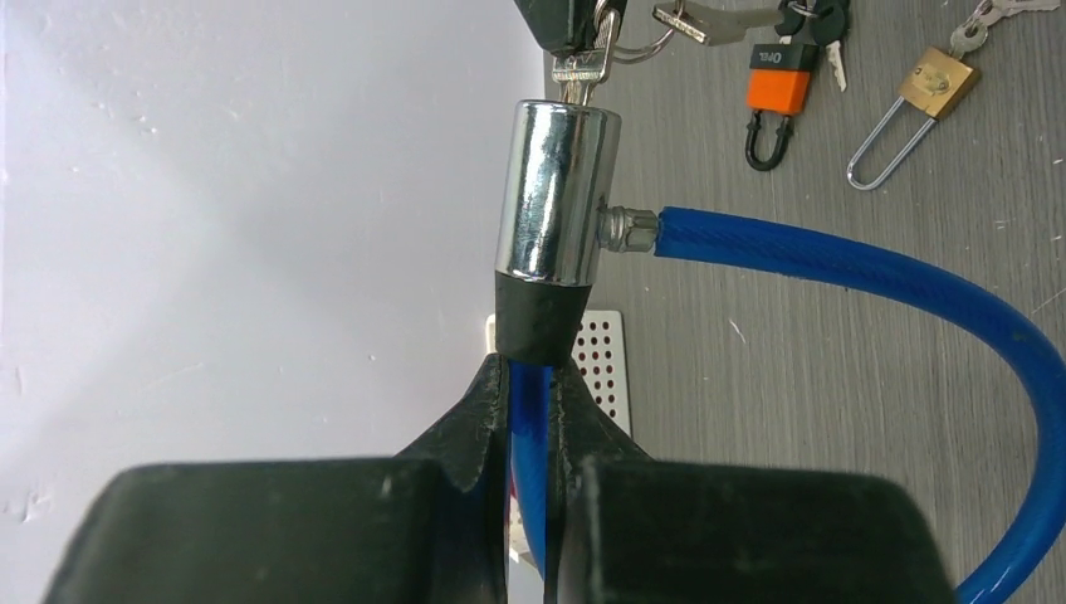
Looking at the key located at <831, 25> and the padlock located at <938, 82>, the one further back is the key.
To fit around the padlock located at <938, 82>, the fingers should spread three centimetres.
